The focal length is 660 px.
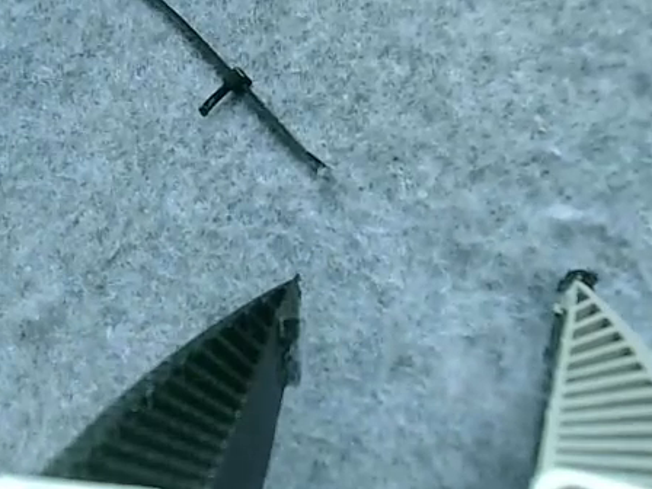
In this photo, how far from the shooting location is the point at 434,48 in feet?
0.454

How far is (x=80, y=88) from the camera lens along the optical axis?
173mm

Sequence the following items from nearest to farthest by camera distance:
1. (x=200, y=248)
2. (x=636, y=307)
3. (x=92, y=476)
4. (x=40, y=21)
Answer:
1. (x=92, y=476)
2. (x=636, y=307)
3. (x=200, y=248)
4. (x=40, y=21)

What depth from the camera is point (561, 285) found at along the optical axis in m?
0.124

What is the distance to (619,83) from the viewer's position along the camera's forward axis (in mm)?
124

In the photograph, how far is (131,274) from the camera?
15.8cm

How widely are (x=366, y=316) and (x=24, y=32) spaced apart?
12.9 centimetres

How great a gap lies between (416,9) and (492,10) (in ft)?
0.053

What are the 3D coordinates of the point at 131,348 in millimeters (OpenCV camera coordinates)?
(-46, 24, 156)

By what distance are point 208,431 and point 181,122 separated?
90 millimetres

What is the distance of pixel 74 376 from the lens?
16.0 cm

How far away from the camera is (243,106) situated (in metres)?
0.154

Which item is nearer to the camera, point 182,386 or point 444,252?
point 182,386

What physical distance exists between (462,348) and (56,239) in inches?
4.15

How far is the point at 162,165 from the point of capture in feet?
0.525

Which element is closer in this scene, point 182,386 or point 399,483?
point 182,386

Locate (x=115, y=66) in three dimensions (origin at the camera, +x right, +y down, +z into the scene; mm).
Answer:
(-55, -47, 169)

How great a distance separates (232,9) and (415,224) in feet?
0.235

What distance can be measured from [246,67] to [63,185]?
5.8 centimetres

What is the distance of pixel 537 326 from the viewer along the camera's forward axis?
125mm

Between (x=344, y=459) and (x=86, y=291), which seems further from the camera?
(x=86, y=291)

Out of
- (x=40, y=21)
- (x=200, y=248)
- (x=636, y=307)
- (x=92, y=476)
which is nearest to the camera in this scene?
(x=92, y=476)

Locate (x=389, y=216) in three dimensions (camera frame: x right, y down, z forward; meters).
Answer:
(0.013, -0.006, 0.138)
